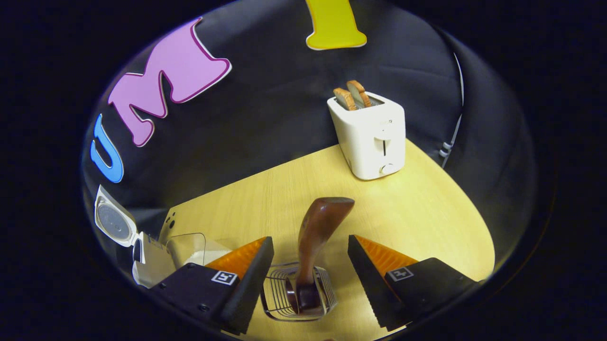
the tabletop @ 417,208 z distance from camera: 23 centimetres.
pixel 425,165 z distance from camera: 29 centimetres.
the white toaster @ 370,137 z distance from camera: 23 centimetres.
